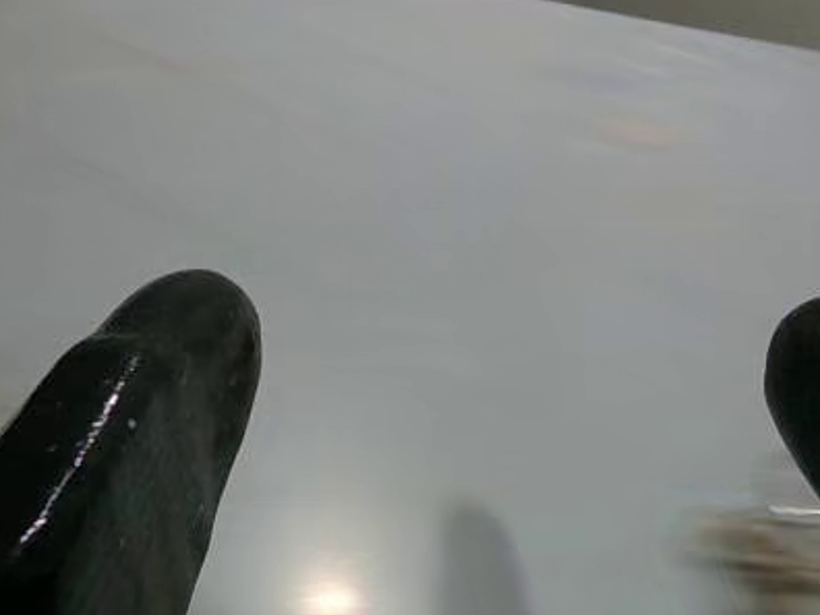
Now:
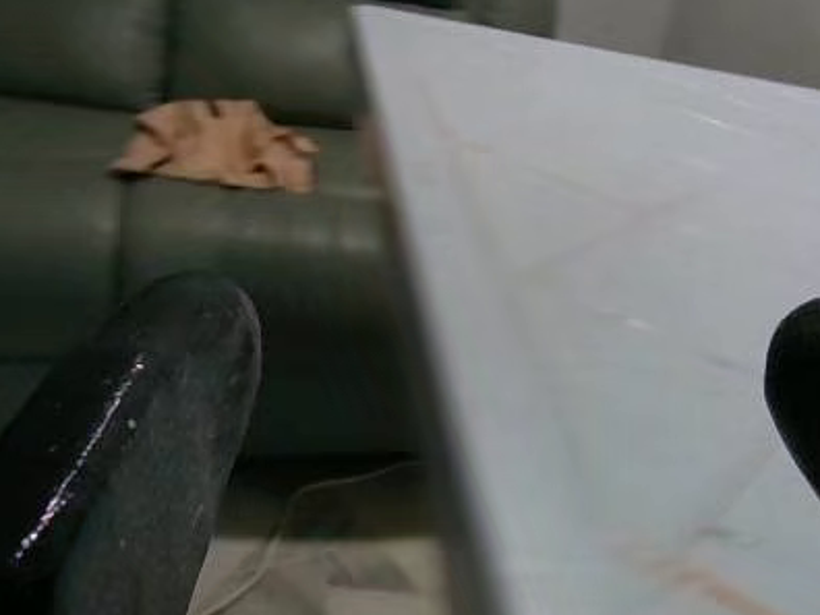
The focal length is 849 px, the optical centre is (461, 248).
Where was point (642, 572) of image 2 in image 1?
out of view
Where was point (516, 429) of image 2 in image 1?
out of view
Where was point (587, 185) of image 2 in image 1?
[169, 60]
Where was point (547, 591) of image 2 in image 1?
out of view
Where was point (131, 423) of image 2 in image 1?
on the gripper
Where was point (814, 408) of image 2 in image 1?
on the gripper
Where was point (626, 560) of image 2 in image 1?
out of view
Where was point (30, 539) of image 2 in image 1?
on the gripper
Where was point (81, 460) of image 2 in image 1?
on the gripper
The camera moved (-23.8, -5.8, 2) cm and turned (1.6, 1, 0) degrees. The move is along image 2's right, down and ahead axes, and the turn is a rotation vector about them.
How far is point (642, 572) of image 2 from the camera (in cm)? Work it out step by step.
Match in image 1: out of view, so can't triangulate
Depth by eye ≈ 20.5 cm
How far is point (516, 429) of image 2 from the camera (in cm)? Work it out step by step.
Match in image 1: out of view, so can't triangulate
Depth by eye ≈ 24.6 cm
